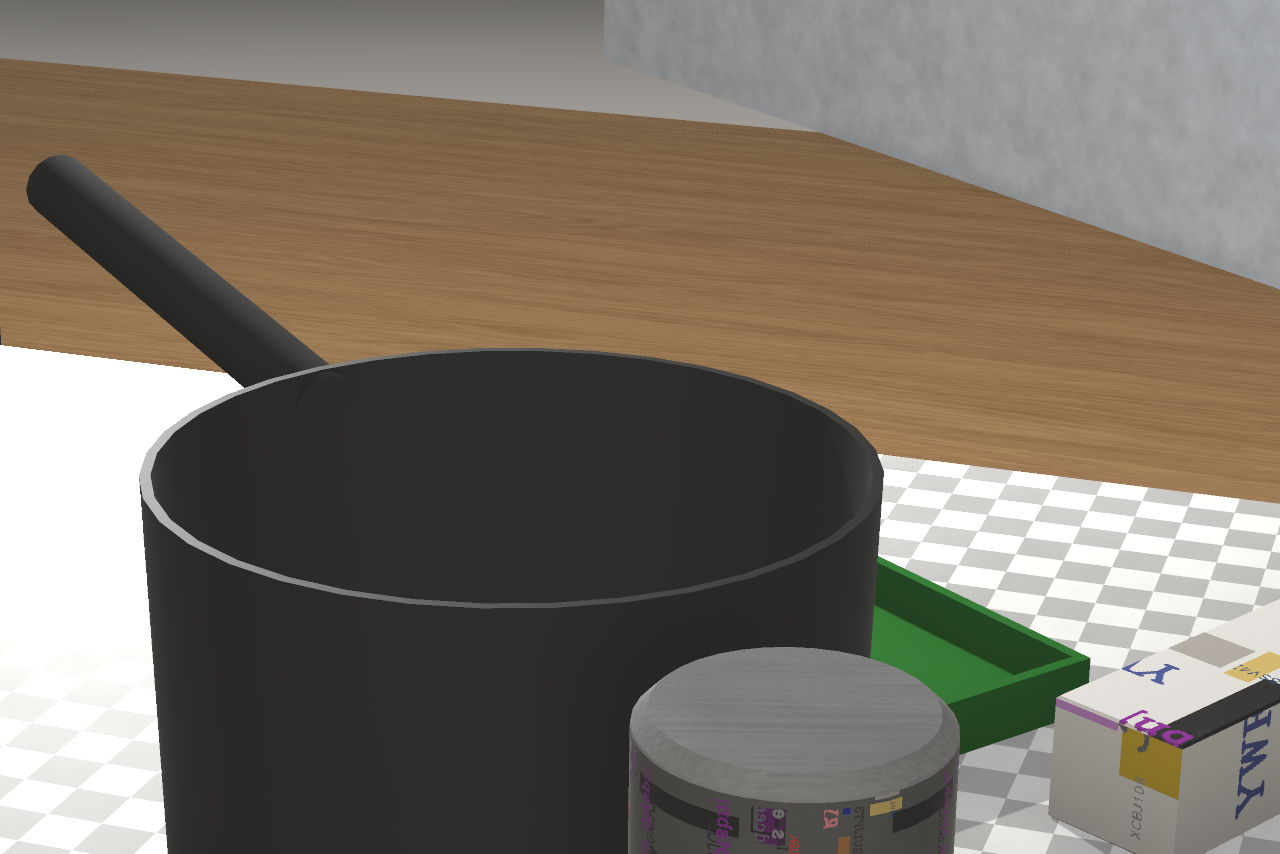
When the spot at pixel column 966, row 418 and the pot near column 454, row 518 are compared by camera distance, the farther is the spot at pixel column 966, row 418.
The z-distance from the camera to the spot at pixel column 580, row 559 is 879 mm.
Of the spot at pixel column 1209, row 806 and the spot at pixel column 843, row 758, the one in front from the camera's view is the spot at pixel column 843, row 758.
